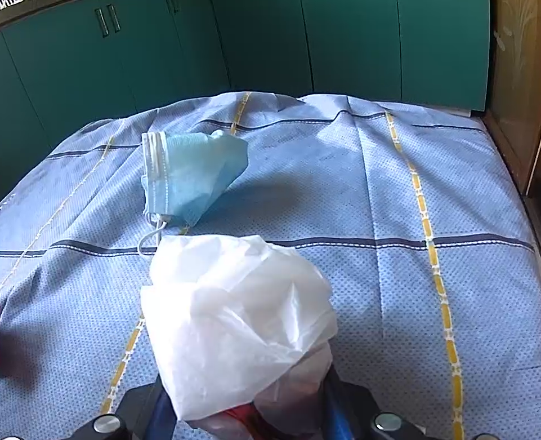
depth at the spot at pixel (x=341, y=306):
161 mm
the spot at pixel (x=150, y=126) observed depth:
379 mm
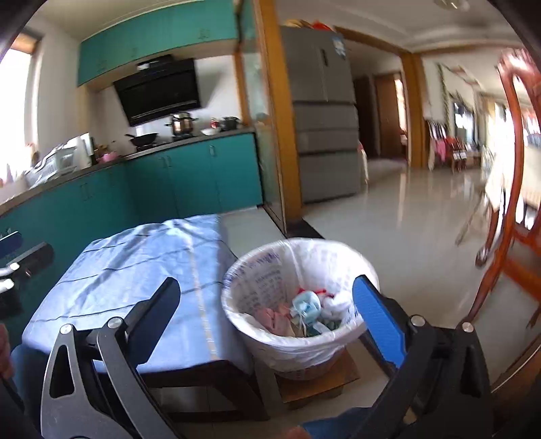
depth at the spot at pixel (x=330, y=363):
351 mm
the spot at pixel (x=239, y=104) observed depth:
2113 mm
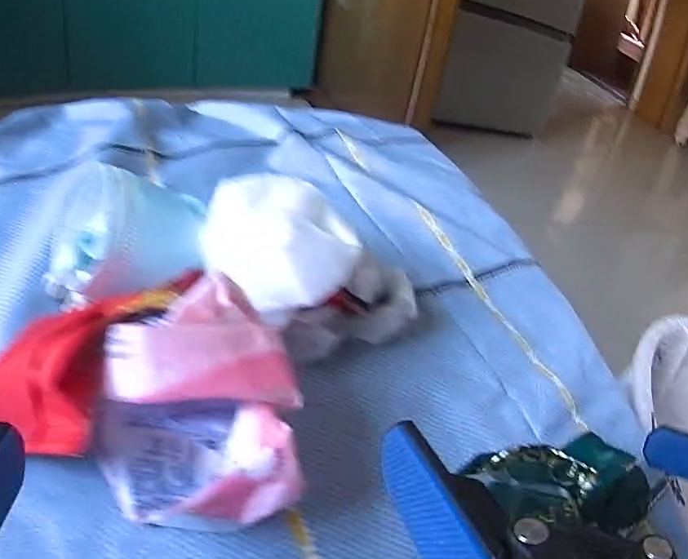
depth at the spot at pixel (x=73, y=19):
1231 mm
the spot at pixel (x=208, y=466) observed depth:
138 mm
